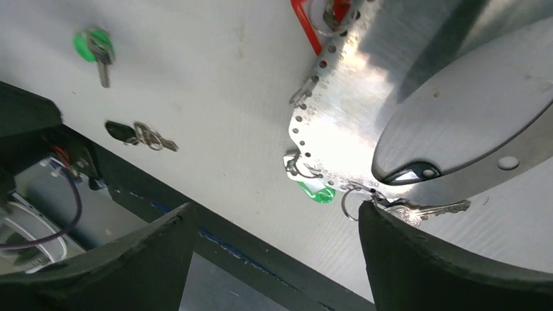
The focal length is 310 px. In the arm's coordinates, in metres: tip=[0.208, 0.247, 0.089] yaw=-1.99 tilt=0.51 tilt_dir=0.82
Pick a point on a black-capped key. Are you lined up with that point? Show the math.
Black-capped key: pixel (121, 132)
Spot straight below the gripper: (326, 138)
Gap right in the picture ≈ -0.220 m
Gap up in the picture ≈ -0.065 m
Picture right, in the arm's axes = (cos(yaw), sin(yaw)) = (cos(-1.99), sin(-1.99)) = (-0.407, -0.913)
Picture up, in the arm's axes = (-sin(yaw), cos(yaw)) = (0.913, -0.407)
Move = gap right · picture right + gap up · picture up = -0.220 · (-0.407, -0.913) + (-0.065) · (0.913, -0.407) = (0.030, 0.227) m
Target = tip + move = (0.208, 0.247) + (0.030, 0.227) = (0.238, 0.474) m
Distance to move = √(0.030² + 0.227²) = 0.229 m
Lined up (within 0.02 m)? 0.229 ≥ 0.02, so no
